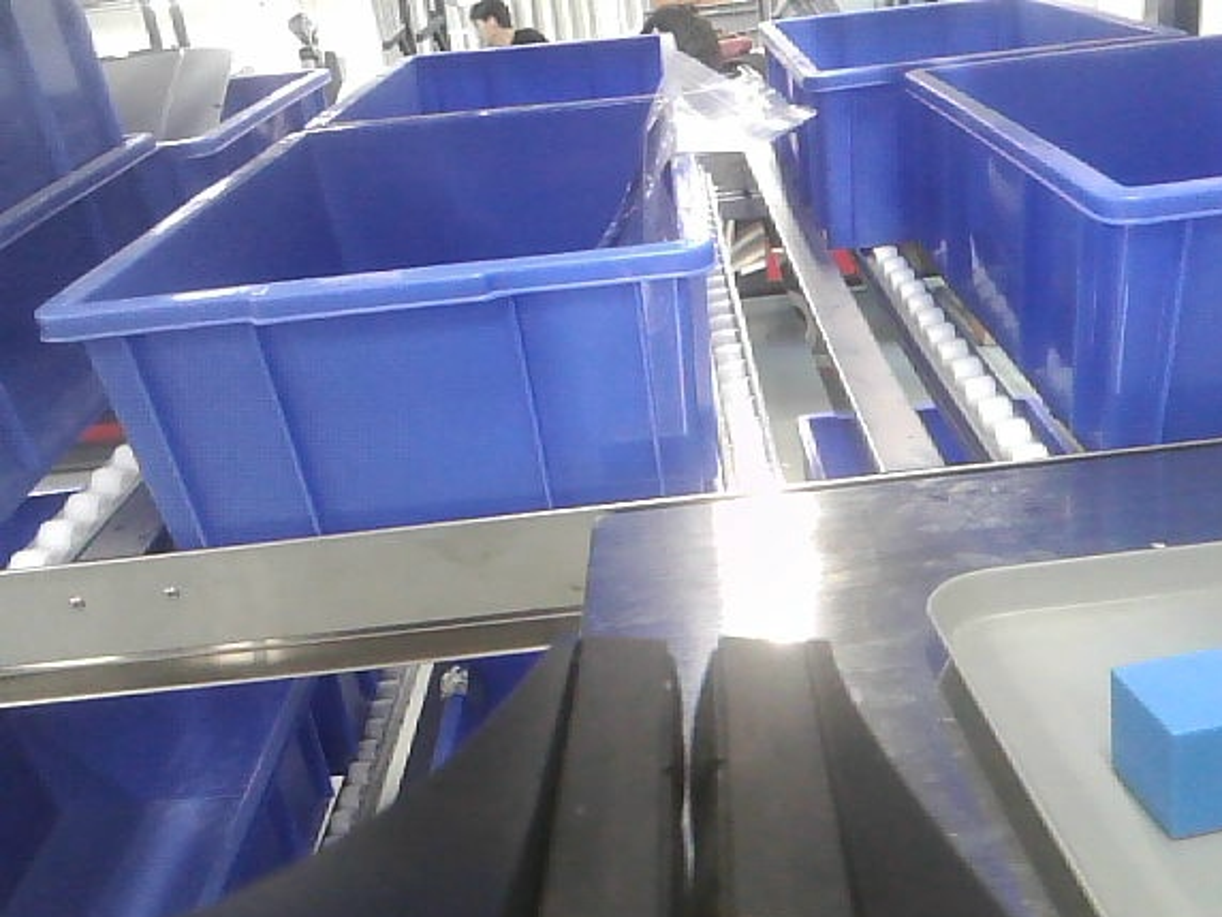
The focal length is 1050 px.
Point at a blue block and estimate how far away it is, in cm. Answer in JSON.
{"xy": [1203, 732], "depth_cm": 29.1}
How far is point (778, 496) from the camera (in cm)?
57.2
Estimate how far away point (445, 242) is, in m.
0.947
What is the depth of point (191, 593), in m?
0.640
